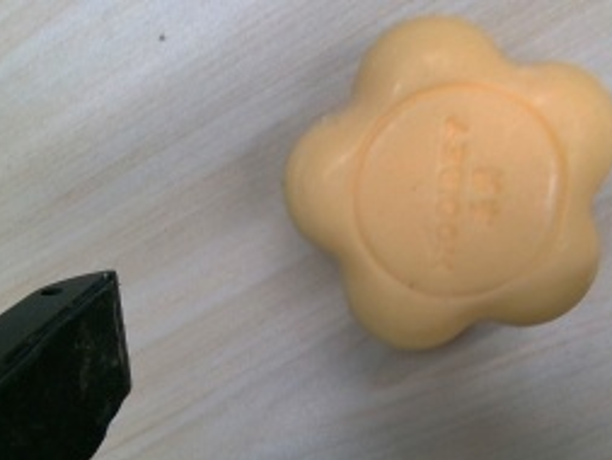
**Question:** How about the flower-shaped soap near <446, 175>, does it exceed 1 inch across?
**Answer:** Yes

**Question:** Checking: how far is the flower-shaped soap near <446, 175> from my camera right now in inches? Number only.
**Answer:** 3.7

